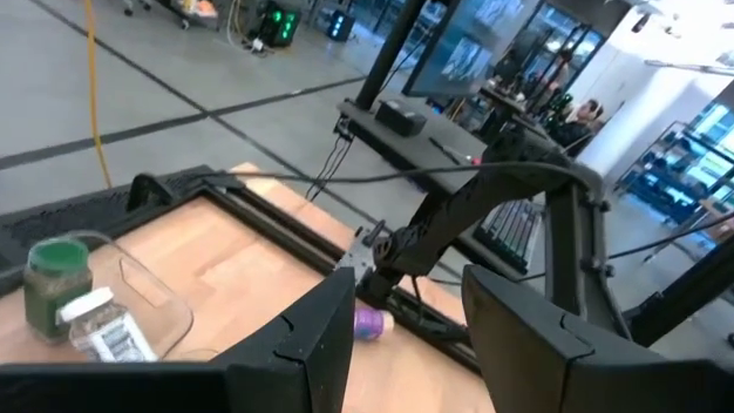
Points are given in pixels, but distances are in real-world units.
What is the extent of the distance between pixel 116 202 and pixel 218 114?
1955 millimetres

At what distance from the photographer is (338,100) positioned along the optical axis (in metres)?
4.137

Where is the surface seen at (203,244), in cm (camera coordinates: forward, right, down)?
(60.7, -26.1, 6.1)

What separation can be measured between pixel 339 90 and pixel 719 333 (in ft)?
15.372

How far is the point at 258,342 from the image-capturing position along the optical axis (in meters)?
0.064

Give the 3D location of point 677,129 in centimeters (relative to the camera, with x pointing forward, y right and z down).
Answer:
(444.2, 369.1, -91.4)

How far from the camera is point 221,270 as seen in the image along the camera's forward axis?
0.584m

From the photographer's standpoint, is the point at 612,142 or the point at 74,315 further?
the point at 612,142

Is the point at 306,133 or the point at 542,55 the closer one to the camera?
the point at 306,133

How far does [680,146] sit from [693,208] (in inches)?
30.42

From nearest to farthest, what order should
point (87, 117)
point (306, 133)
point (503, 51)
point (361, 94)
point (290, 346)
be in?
point (290, 346) → point (361, 94) → point (503, 51) → point (87, 117) → point (306, 133)

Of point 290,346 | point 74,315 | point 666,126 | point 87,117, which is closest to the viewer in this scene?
point 290,346

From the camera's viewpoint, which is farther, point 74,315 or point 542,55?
point 542,55

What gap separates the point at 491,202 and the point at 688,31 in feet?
17.595

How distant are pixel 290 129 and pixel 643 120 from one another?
428.0cm

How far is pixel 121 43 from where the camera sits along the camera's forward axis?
288.8cm

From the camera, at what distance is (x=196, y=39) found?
11.960 ft

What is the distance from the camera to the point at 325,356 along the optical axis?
7.0cm

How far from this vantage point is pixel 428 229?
577mm

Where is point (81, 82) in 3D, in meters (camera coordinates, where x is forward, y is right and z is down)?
(2.278, -1.709, -0.740)

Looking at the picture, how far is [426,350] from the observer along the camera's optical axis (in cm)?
65.4

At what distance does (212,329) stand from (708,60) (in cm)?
566.7

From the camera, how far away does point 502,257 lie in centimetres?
89.5
